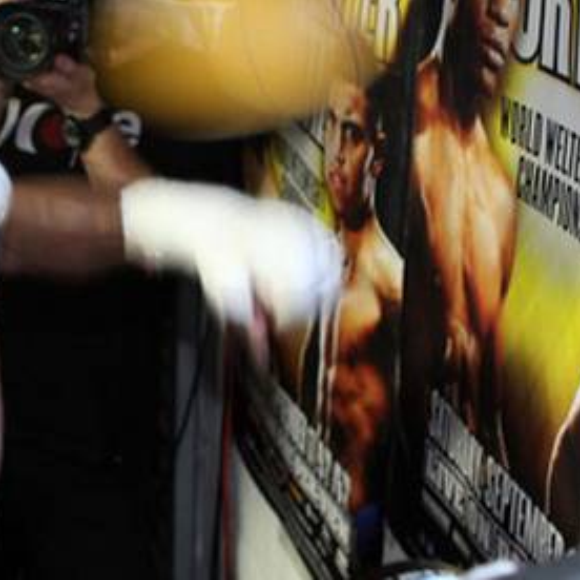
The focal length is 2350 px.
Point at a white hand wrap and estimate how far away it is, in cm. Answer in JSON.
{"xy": [234, 249], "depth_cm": 223.8}
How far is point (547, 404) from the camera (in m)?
1.961
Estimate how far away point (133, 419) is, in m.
3.264
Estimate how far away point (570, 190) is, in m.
1.921
